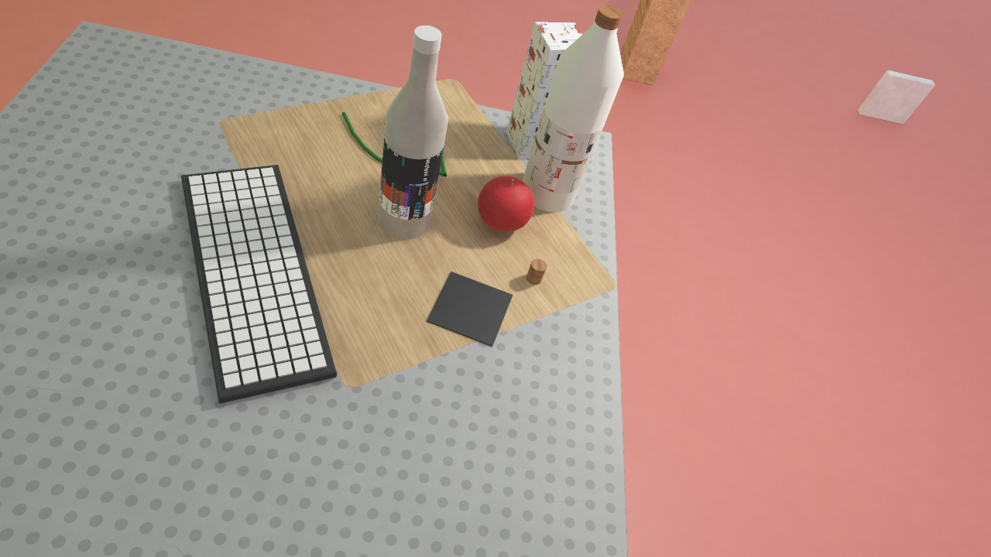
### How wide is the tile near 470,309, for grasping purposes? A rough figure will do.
9 centimeters

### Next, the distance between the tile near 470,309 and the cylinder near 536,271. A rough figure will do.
11 centimeters

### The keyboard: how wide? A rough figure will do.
13 centimeters

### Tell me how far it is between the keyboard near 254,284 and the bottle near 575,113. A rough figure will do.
47 centimeters

